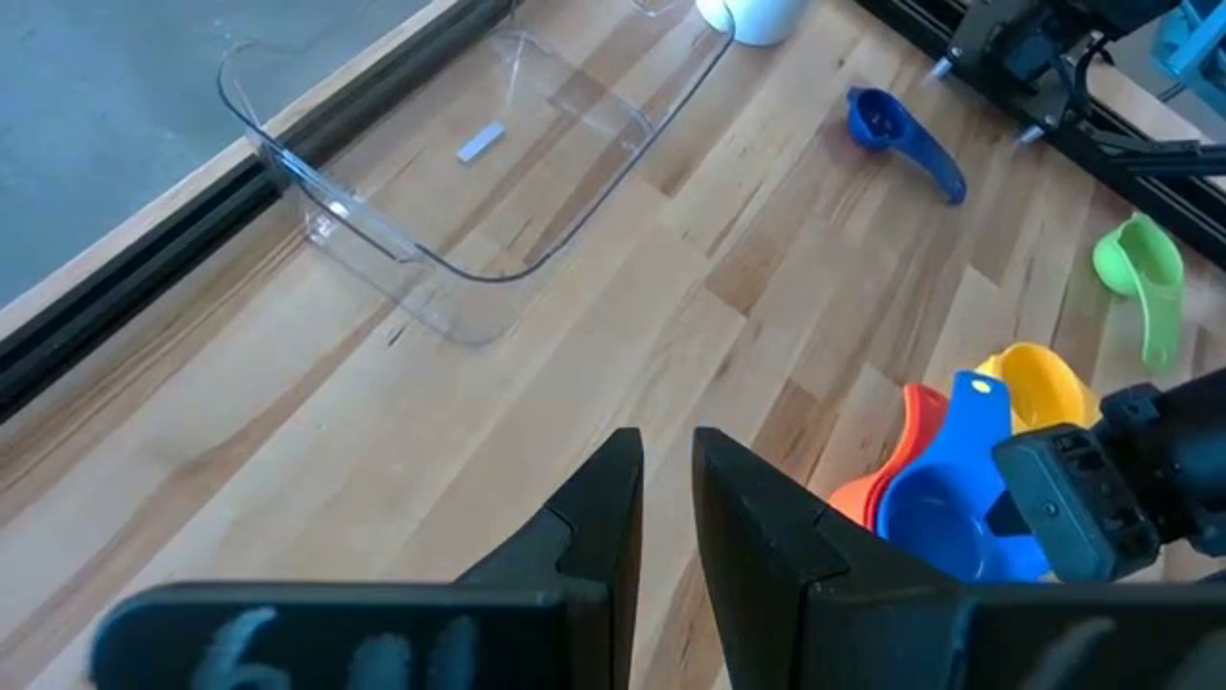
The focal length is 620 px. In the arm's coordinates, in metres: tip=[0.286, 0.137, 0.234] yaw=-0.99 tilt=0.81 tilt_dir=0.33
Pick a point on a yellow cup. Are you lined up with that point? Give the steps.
Yellow cup: pixel (1054, 399)
Spot straight below the gripper: (520, 575)
Error right in the image ≈ 0.369 m
Error up in the image ≈ 0.121 m
Image right, in the arm's axes = (cos(yaw), sin(yaw)) = (cos(-0.99), sin(-0.99)) = (0.549, -0.836)
Image up, in the arm's axes = (-sin(yaw), cos(yaw)) = (0.836, 0.549)
Move = error right · image right + error up · image up = 0.369 · (0.549, -0.836) + 0.121 · (0.836, 0.549) = (0.304, -0.242) m
New position = tip + move = (0.286, 0.137) + (0.304, -0.242) = (0.590, -0.105) m
Distance to move = √(0.304² + (-0.242)²) = 0.389 m
Lined up (within 0.02 m)? 0.389 ≥ 0.02, so no
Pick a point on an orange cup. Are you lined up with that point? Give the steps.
Orange cup: pixel (857, 497)
Spot straight below the gripper: (520, 575)
Error right in the image ≈ 0.186 m
Error up in the image ≈ 0.042 m
Image right, in the arm's axes = (cos(yaw), sin(yaw)) = (cos(-0.99), sin(-0.99)) = (0.549, -0.836)
Image up, in the arm's axes = (-sin(yaw), cos(yaw)) = (0.836, 0.549)
Move = error right · image right + error up · image up = 0.186 · (0.549, -0.836) + 0.042 · (0.836, 0.549) = (0.137, -0.132) m
New position = tip + move = (0.286, 0.137) + (0.137, -0.132) = (0.423, 0.005) m
Distance to move = √(0.137² + (-0.132)²) = 0.190 m
Lined up (within 0.02 m)? 0.190 ≥ 0.02, so no
